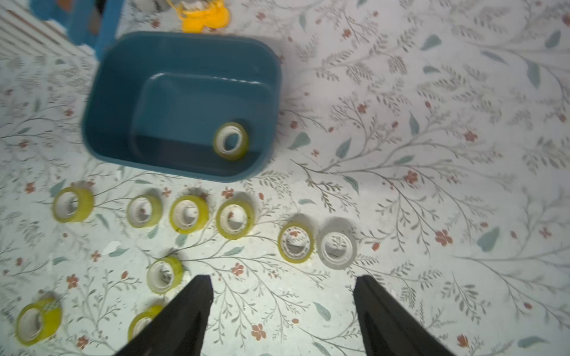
By how much should the gripper move forward to bring its tips level with the yellow roll at 72,206? I need it in centimetres. Round it. Number only. -> 19
So is the yellow roll at 72,206 left of the fingers, or right of them? -> left
